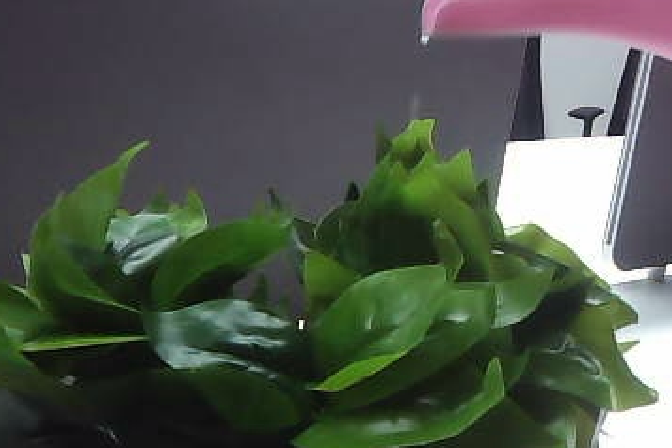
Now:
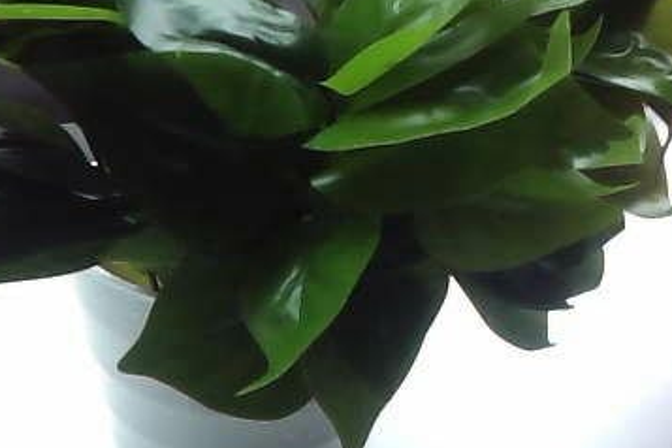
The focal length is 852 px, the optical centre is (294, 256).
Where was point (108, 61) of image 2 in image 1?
[135, 376]
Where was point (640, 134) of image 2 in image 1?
[569, 435]
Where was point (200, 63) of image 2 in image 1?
[210, 377]
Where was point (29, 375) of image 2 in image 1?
out of view
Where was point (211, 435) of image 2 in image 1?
out of view
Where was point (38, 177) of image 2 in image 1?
out of view
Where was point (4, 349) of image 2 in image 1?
out of view
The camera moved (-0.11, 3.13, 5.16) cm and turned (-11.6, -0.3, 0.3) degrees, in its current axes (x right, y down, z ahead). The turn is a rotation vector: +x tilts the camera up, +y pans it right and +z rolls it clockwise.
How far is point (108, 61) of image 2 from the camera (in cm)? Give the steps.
Match in image 1: (135, 376)
Lens distortion: small
With the camera's turn undone = (135, 376) rotated by (11.6, 0.3, -0.3) degrees = (141, 203)
Disparity in y = 203 - 61 = 142 px
Pixels from centre = 203 - 256 = -53 px
Depth = (focal length * move down - pixels from centre * move ahead) / disparity = (852 * 3.13 - (-53) * 5.16) / 142 = (2666.76 - (-273.48)) / 142 = 2940.24 / 142 = 20.7 cm
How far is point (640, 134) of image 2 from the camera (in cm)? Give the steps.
Match in image 1: (569, 435)
Lens distortion: small
With the camera's turn undone = (569, 435) rotated by (11.6, 0.3, -0.3) degrees = (569, 259)
Disparity in y = 259 - 134 = 125 px
Pixels from centre = 259 - 256 = 3 px
Depth = (focal length * move down - pixels from centre * move ahead) / disparity = (852 * 3.13 - 3 * 5.16) / 125 = (2666.76 - 15.48) / 125 = 2651.28 / 125 = 21.2 cm
